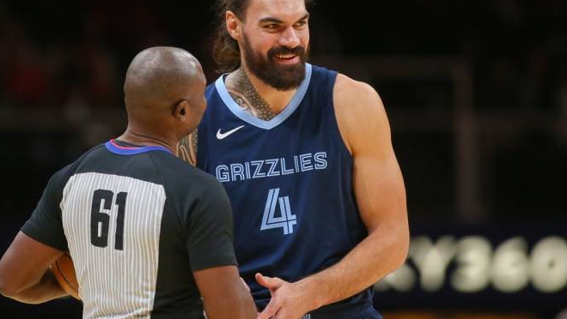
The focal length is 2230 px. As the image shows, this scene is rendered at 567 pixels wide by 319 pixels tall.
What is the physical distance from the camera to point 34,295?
24.4ft

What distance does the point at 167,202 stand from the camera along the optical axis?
658 cm

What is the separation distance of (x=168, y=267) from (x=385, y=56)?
16.8 meters

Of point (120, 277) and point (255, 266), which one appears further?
point (255, 266)

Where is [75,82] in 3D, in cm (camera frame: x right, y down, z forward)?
(-200, -74, 2144)

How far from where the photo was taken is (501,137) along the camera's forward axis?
1956 centimetres

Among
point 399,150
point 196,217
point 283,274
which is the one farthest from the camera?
point 399,150

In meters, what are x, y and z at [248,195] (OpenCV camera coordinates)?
(-0.14, 0.14, 8.66)

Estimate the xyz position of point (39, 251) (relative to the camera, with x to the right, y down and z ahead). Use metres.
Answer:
(-0.78, 0.30, 7.13)

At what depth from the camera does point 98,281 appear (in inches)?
269

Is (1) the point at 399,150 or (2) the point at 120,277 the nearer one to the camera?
(2) the point at 120,277

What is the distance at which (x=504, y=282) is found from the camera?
1878 cm

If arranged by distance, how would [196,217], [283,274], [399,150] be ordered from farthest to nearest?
[399,150], [283,274], [196,217]

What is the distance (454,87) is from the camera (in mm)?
19699

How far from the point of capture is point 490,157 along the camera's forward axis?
63.8 ft

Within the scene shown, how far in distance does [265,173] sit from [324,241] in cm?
35

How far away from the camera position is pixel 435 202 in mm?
19589

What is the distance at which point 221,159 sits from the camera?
8780mm

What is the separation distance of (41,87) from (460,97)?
416 centimetres

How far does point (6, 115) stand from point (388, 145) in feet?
34.1

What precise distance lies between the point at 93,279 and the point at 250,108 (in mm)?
2269

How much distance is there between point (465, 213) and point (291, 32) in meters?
10.7

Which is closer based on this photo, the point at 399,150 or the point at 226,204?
the point at 226,204
